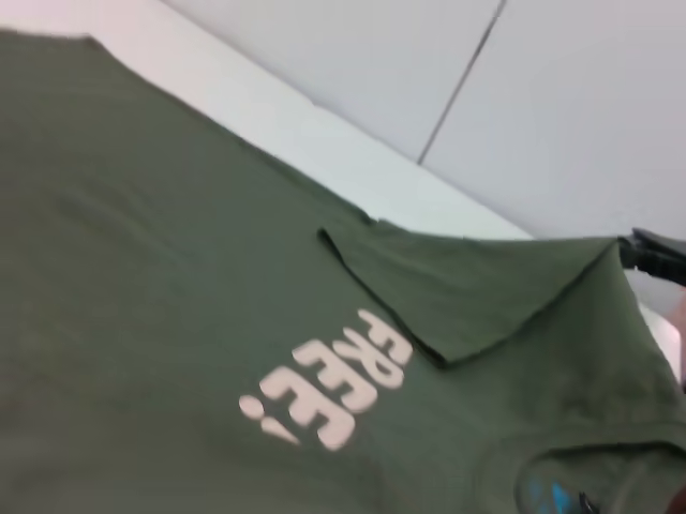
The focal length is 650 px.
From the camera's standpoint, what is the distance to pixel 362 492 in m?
0.337

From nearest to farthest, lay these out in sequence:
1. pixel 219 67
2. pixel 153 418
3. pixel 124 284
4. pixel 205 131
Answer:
1. pixel 153 418
2. pixel 124 284
3. pixel 205 131
4. pixel 219 67

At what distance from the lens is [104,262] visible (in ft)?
1.306

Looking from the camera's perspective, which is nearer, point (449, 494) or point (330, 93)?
point (449, 494)

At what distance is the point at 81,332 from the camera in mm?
342

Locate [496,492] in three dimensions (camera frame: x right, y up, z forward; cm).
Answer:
(9.2, -13.2, 37.5)

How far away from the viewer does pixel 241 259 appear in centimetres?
47.3

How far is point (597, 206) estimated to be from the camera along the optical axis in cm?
86.6

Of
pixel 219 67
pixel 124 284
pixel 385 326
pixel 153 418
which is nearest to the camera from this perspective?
pixel 153 418

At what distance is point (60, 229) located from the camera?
40.7cm

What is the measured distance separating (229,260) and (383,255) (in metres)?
0.159

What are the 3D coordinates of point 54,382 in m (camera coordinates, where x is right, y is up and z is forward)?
(-0.132, -0.057, 0.309)

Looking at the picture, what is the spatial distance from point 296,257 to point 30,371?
235mm

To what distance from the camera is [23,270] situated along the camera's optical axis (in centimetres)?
36.1

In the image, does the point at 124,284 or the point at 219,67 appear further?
the point at 219,67

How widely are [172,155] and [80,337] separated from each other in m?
0.276

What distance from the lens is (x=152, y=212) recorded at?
0.473 m

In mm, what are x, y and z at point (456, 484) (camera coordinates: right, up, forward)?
(67, -125, 368)

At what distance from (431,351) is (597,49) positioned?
1.797 feet

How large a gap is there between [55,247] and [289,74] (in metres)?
0.707

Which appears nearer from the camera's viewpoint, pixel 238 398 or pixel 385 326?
pixel 238 398

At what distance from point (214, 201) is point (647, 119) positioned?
579 mm

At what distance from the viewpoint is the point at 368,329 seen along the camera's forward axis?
0.466 metres
